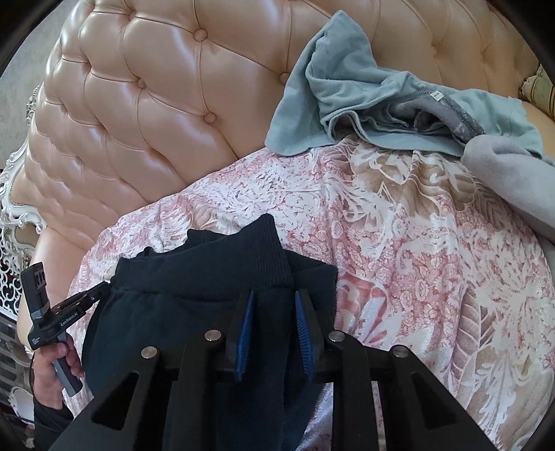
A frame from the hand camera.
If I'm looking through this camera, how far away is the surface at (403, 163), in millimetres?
Roughly 159 mm.

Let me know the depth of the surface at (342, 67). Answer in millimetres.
It's roughly 187 mm from the lens.

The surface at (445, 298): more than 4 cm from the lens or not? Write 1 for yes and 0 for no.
1

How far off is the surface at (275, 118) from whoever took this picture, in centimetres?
Its depth is about 23.2 cm.

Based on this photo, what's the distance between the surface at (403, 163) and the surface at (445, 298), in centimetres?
I get 12.3 cm.

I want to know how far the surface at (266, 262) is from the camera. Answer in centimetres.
Approximately 13.3 cm.

